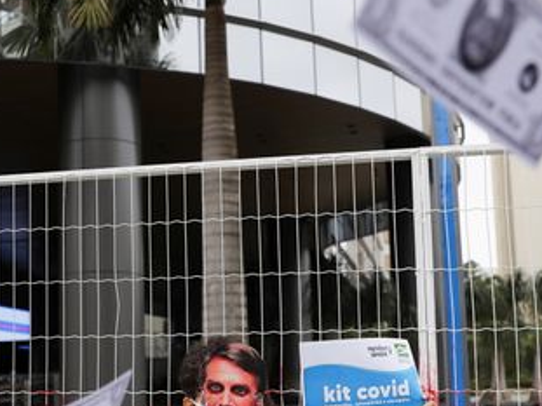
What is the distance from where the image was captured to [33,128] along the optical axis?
21.2 m

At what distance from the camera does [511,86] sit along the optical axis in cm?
150

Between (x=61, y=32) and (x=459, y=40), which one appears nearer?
(x=459, y=40)

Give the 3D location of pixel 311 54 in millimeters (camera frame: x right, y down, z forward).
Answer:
(713, -2745, 18584)

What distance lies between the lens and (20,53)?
618 inches

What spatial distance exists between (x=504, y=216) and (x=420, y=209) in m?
0.92

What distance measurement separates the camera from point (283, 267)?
14.9 ft

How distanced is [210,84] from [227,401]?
32.2ft

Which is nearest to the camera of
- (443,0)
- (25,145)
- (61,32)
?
(443,0)

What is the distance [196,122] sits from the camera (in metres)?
21.1

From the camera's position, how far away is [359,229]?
4.87 m

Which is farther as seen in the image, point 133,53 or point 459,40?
point 133,53

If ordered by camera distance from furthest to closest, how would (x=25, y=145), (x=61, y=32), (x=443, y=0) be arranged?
(x=25, y=145) > (x=61, y=32) > (x=443, y=0)

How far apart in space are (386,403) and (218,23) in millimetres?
9735

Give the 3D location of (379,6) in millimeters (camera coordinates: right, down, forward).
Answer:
(150, -277, 1430)

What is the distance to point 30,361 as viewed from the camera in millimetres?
4348

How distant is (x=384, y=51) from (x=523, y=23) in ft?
0.79

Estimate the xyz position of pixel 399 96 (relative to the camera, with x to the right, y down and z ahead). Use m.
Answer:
(2.67, -2.20, 21.01)

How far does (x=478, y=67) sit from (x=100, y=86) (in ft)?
50.8

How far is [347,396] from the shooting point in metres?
2.82

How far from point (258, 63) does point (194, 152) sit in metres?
6.36

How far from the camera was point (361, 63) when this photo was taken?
19.8 meters
